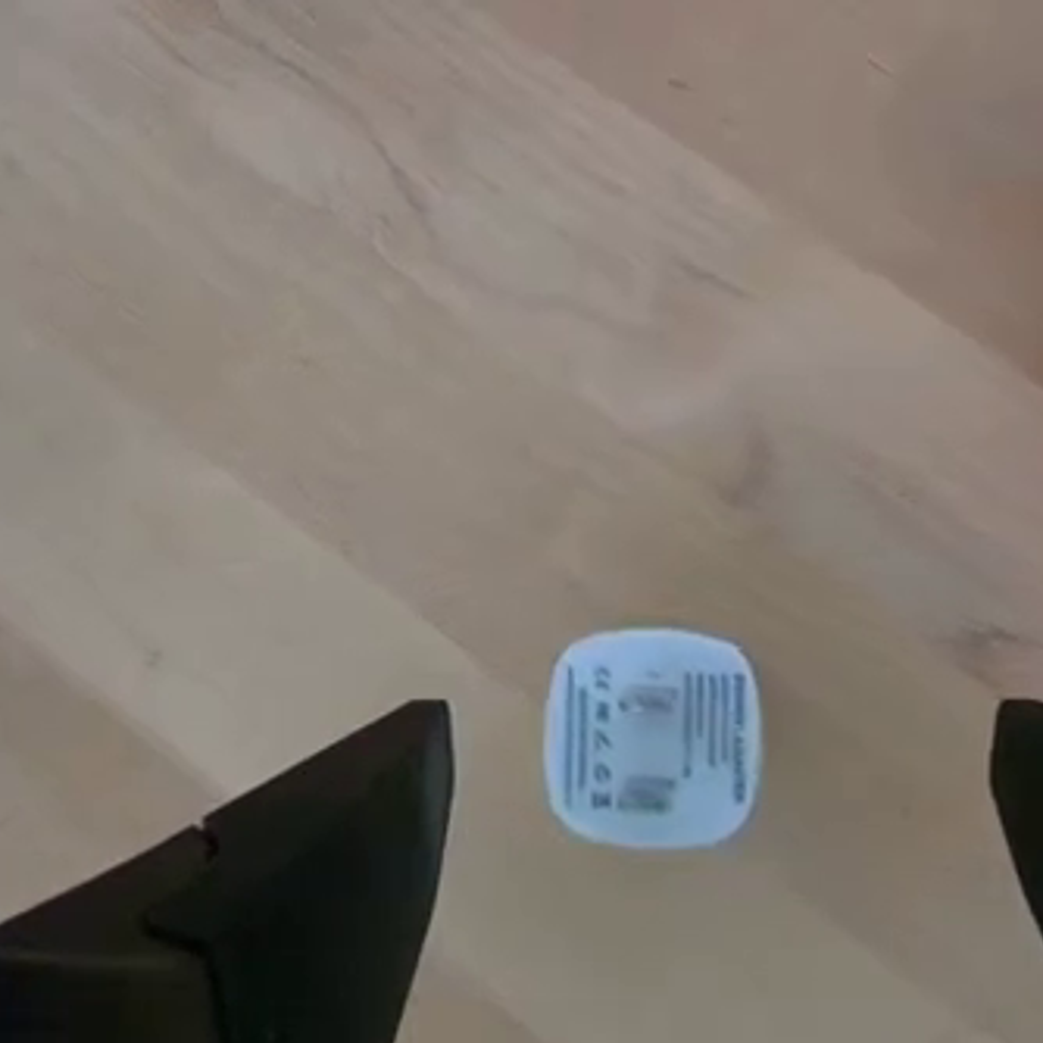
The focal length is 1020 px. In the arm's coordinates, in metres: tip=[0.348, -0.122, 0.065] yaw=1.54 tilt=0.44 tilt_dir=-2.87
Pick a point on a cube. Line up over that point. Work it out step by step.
Cube: at (651, 741)
Spot straight below the gripper: (731, 725)
Gap right in the image ≈ -0.010 m
Gap up in the image ≈ -0.002 m
Image right, in the arm's axes = (cos(yaw), sin(yaw)) = (cos(1.54), sin(1.54)) = (0.031, 1.000)
Image up, in the arm's axes = (-sin(yaw), cos(yaw)) = (-1.000, 0.031)
Move = gap right · image right + gap up · image up = -0.010 · (0.031, 1.000) + (-0.002) · (-1.000, 0.031) = (0.002, -0.010) m
Target = tip + move = (0.348, -0.122) + (0.002, -0.010) = (0.350, -0.132) m
Length of the move = √(0.002² + (-0.010)²) = 0.010 m
Lined up to begin with (within 0.02 m)? 0.010 < 0.02, so yes
